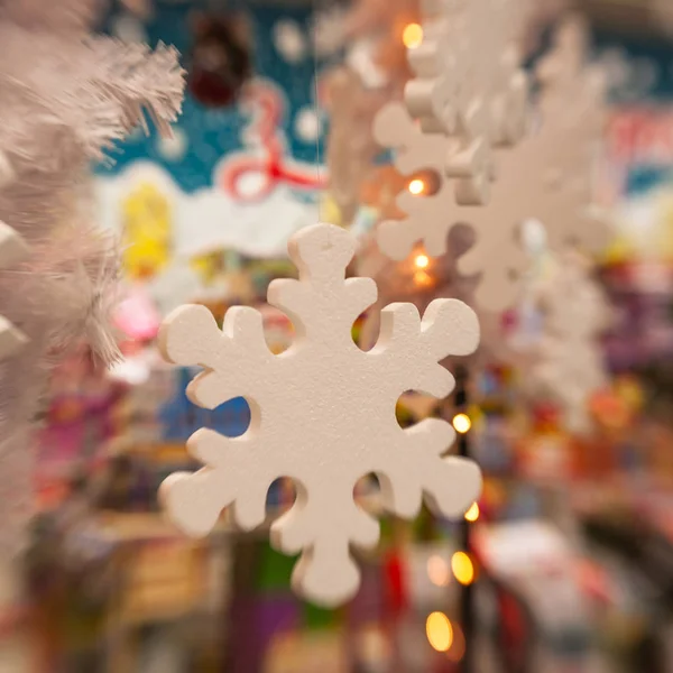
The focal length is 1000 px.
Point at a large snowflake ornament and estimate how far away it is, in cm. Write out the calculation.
Position in the image: (322, 413)
Edges: (295, 588), (349, 234)
Span in pixels = √((349 − 295)² + (588 − 234)²) = 358 px
True span ≈ 19.0 cm
Depth = focal length × true span ÷ span in pixels = 1000 × 19.0 ÷ 358 = 53.1 cm
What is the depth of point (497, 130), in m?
0.665
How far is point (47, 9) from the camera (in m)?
0.536
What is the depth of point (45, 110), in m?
0.519
